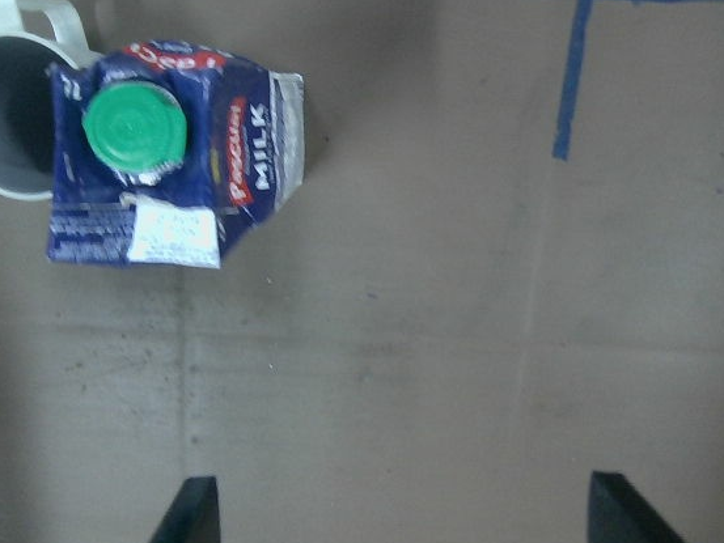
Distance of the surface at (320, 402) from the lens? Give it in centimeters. 45.0 centimeters
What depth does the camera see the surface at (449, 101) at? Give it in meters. 0.391 meters
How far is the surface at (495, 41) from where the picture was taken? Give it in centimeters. 38.1 centimeters
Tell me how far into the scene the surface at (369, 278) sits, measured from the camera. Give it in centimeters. 42.3 centimeters
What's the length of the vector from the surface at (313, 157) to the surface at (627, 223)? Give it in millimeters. 215 millimeters
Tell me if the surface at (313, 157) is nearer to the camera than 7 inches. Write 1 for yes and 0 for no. 0
